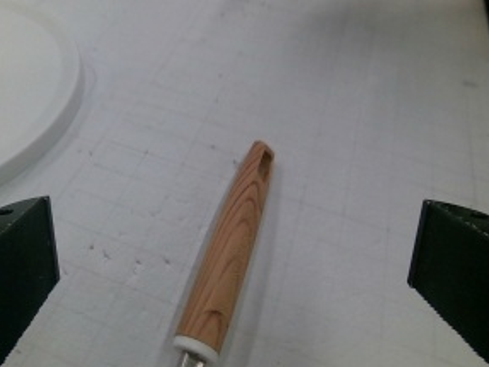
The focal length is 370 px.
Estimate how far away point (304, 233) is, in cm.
19.6
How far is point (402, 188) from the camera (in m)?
0.217
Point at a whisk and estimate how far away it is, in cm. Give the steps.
Position in the image: (230, 243)
Opposite edges: (201, 264), (243, 278)
Apparent size = √((243 − 201)² + (278 − 264)²) = 44 px
Real size ≈ 2.0 cm
Depth = focal length × real size ÷ apparent size = 370 × 2.0 ÷ 44 = 16.8 cm
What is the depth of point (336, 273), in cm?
18.3
